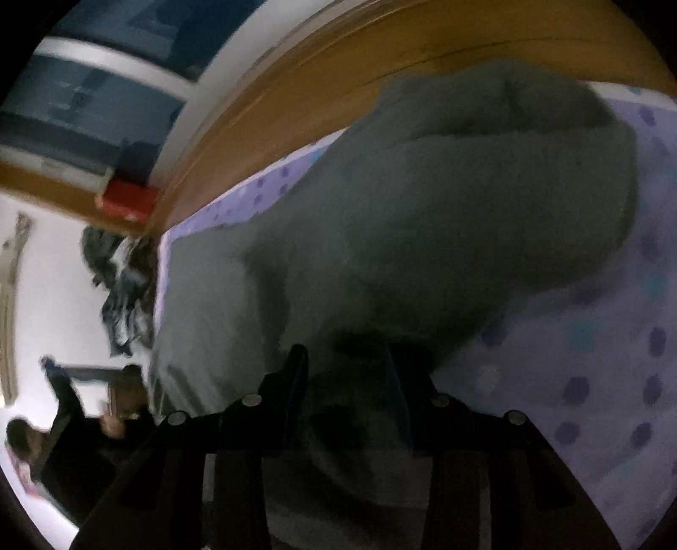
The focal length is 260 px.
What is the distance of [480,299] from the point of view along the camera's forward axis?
11.2 centimetres

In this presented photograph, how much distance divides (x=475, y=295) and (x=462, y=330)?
20 mm

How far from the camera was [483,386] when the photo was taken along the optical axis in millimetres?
111

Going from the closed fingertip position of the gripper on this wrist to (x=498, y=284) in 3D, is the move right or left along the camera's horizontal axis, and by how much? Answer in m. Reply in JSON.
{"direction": "right", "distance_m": 0.073}

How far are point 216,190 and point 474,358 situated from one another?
421 mm

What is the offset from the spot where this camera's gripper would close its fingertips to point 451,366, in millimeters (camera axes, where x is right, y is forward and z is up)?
(56, -5, -6)

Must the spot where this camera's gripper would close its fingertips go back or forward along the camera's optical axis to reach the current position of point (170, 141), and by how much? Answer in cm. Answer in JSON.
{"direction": "forward", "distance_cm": 26.4}

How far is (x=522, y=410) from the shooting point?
0.094 metres

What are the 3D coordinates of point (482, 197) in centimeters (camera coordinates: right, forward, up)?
(6.8, 10.8, 4.3)

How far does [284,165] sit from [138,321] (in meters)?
0.719

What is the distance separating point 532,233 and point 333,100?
166 mm

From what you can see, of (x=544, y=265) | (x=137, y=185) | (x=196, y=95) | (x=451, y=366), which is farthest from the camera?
(x=137, y=185)

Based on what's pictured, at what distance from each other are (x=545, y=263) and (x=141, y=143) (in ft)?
2.329

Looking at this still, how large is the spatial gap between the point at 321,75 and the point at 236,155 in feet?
0.565

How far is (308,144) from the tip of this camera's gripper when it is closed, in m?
0.204

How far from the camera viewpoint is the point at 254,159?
0.881 feet

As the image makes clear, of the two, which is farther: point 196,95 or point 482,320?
point 196,95

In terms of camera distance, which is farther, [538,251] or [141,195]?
[141,195]

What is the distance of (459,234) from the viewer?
0.377ft

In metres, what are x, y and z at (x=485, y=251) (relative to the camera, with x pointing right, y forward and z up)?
(0.067, 0.108, 0.016)

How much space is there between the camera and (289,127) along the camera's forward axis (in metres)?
0.205

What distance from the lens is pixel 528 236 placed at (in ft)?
0.308

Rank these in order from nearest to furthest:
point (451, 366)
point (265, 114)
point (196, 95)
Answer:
point (451, 366)
point (265, 114)
point (196, 95)

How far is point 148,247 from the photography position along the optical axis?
66.6cm

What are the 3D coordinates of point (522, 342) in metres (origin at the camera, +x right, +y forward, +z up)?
(0.088, 0.103, -0.028)

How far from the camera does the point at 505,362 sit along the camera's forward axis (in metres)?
0.106

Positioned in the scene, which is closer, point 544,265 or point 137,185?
point 544,265
